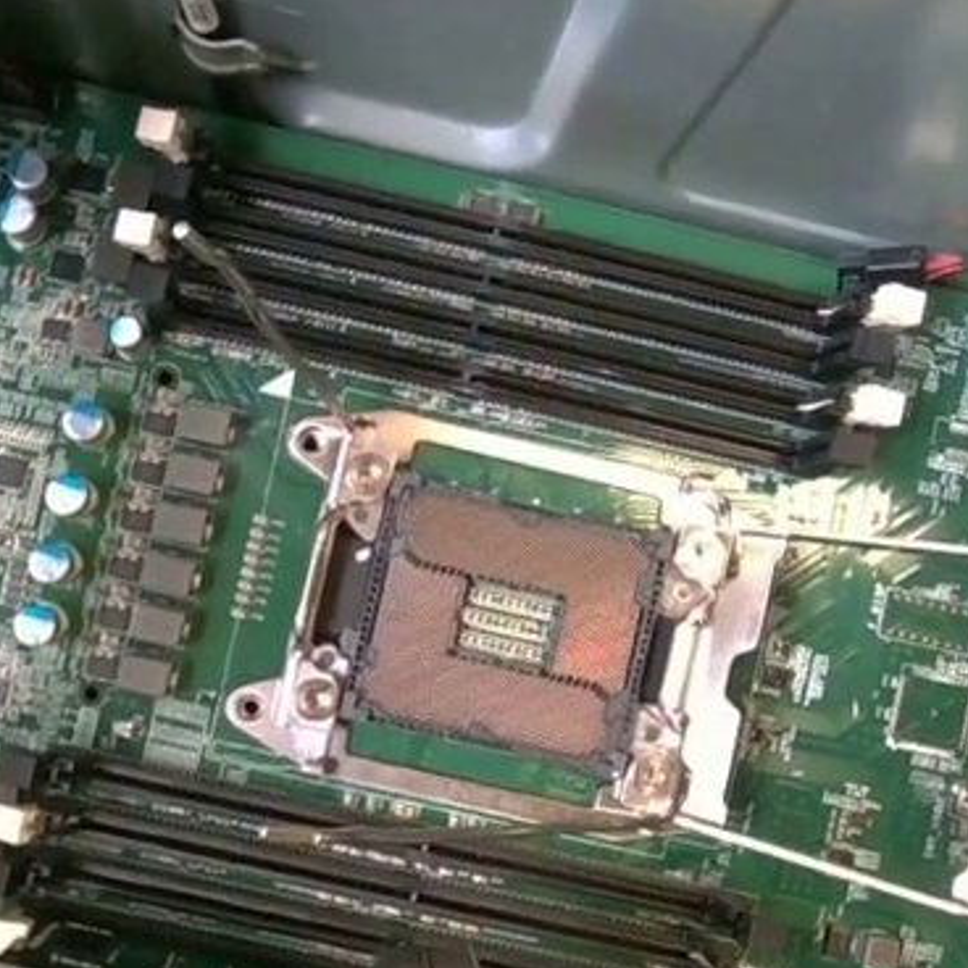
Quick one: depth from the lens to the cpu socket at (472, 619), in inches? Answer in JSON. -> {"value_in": 8.4}
